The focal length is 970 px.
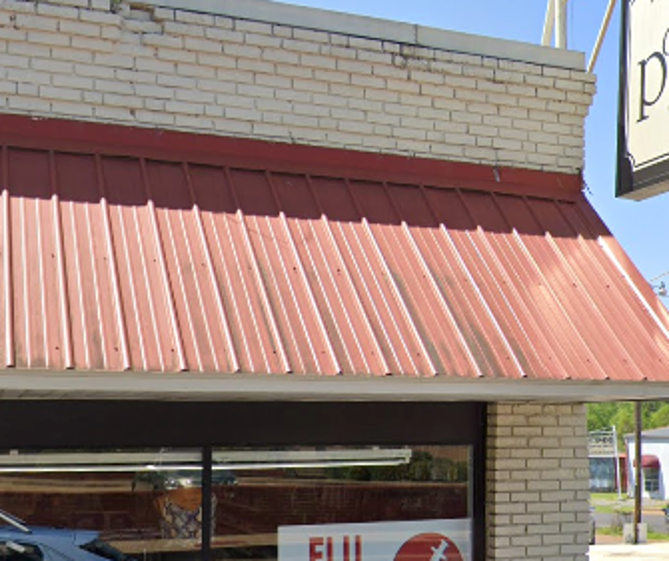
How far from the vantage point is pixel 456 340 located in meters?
5.16

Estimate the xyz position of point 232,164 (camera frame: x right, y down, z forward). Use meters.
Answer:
(-0.62, -0.70, 6.01)

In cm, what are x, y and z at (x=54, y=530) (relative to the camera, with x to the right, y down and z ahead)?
(-158, 142, 539)

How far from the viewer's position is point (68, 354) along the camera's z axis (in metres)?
4.40

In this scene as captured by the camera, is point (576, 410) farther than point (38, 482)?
Yes

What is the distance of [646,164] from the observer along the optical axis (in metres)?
6.75

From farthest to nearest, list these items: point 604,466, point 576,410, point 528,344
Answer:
point 604,466 → point 576,410 → point 528,344

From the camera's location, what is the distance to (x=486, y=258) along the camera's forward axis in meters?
5.95

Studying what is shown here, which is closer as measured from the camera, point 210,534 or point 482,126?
point 210,534

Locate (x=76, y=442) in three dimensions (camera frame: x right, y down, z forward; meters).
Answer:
(-1.41, 0.89, 5.27)

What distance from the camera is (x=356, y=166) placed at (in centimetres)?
632

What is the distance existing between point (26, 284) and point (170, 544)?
71.3 inches

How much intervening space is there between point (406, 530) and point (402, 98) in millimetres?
2818

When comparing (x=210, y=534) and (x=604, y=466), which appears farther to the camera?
(x=604, y=466)

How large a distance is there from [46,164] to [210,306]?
1.40m

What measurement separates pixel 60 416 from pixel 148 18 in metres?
2.48

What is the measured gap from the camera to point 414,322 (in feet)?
17.2

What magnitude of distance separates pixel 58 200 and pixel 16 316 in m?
0.99

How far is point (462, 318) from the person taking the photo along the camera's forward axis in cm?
536

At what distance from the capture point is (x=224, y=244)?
5411 mm

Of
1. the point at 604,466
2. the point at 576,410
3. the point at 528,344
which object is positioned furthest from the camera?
the point at 604,466

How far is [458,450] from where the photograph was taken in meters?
6.16

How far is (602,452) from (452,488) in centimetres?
6691
